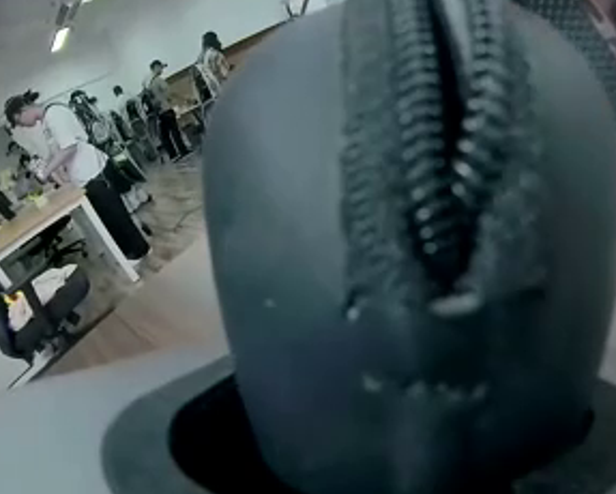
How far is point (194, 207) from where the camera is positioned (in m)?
3.370

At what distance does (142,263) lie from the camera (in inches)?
109.23

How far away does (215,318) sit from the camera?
46.9cm

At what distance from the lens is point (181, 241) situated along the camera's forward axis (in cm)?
281.8

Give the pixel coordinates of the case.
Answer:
(417, 181)

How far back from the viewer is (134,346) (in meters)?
0.483

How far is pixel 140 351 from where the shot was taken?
47.0 cm

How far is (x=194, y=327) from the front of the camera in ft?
1.551

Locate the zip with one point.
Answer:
(436, 114)

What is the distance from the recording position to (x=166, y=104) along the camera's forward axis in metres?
4.909
